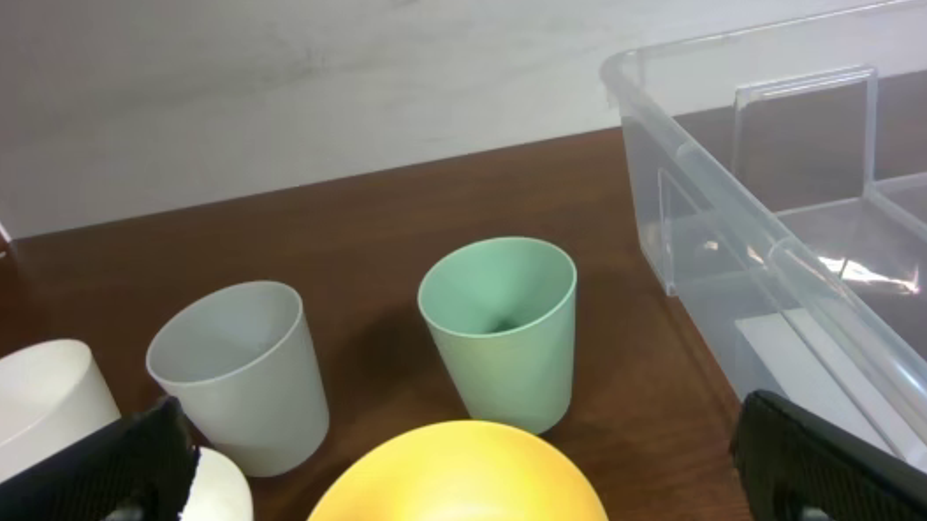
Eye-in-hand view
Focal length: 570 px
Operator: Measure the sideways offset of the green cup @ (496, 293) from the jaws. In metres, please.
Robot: right 0.016 m
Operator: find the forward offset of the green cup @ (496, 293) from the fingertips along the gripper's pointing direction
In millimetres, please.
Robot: 203 mm
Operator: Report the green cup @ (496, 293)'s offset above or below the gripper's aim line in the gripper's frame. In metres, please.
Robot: down 0.106 m
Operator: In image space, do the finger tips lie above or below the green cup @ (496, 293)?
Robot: below
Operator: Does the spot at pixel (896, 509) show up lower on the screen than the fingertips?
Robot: yes
